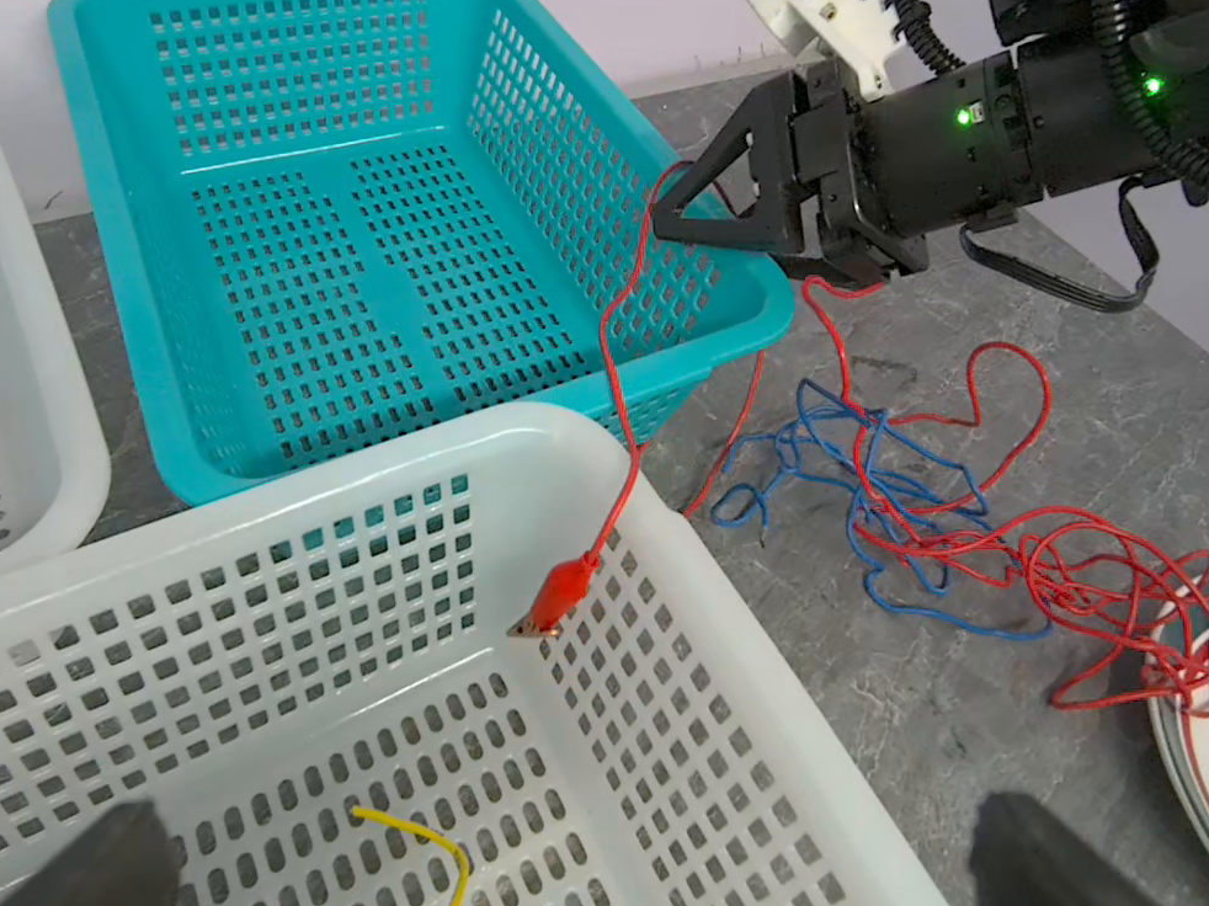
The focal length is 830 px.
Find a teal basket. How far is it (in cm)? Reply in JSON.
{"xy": [371, 166], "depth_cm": 55.1}
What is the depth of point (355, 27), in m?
0.53
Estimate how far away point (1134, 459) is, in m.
0.48
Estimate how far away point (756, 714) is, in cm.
24.2
